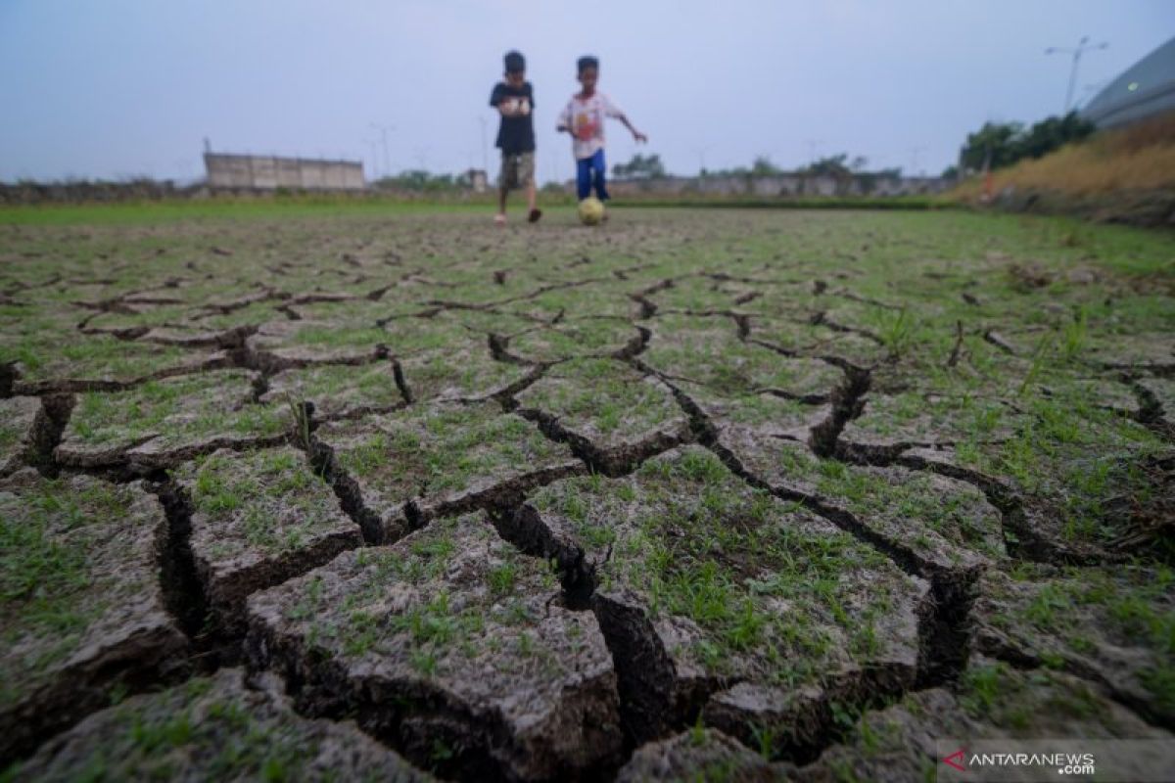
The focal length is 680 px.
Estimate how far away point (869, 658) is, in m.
1.265
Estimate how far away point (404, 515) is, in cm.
145.1
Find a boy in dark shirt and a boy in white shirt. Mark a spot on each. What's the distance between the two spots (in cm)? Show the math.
Boy in dark shirt: at (516, 135), depth ≈ 485.9 cm
Boy in white shirt: at (591, 129), depth ≈ 471.2 cm
Difference across the image ≈ 53.4 cm
Depth difference = 485.9 - 471.2 = 14.7 cm
Total distance = sqrt(difference across the image^2 + depth difference^2) = sqrt(53.4^2 + 14.7^2) = 55.4 cm
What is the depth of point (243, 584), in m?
1.342
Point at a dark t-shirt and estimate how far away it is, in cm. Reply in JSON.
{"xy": [515, 124], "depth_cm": 485.1}
